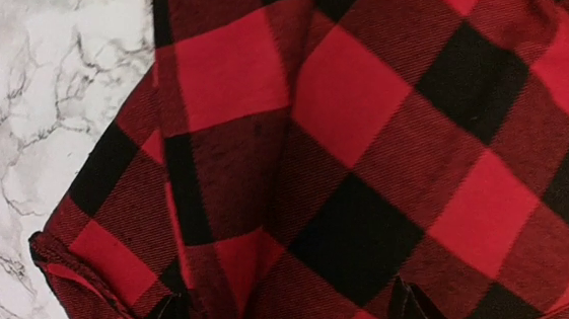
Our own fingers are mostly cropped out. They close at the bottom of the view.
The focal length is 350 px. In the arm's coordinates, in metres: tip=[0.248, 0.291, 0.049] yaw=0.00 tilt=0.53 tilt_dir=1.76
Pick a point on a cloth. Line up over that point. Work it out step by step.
Cloth: pixel (370, 103)
Where the gripper would land: (290, 275)
Gap right in the picture ≈ 0.032 m
Gap up in the picture ≈ 0.066 m
Picture right, in the arm's axes = (cos(yaw), sin(yaw)) = (cos(0.00), sin(0.00)) = (1.000, 0.000)
Picture up, in the arm's axes = (-sin(yaw), cos(yaw)) = (0.000, 1.000)
Move = gap right × picture right + gap up × picture up = 0.032 × (1.000, 0.000) + 0.066 × (0.000, 1.000) = (0.032, 0.066) m
Target = tip + move = (0.248, 0.291) + (0.032, 0.066) = (0.280, 0.357) m
Distance to move = √(0.032² + 0.066²) = 0.073 m
Lined up before the move (within 0.02 m)? 0.073 ≥ 0.02, so no
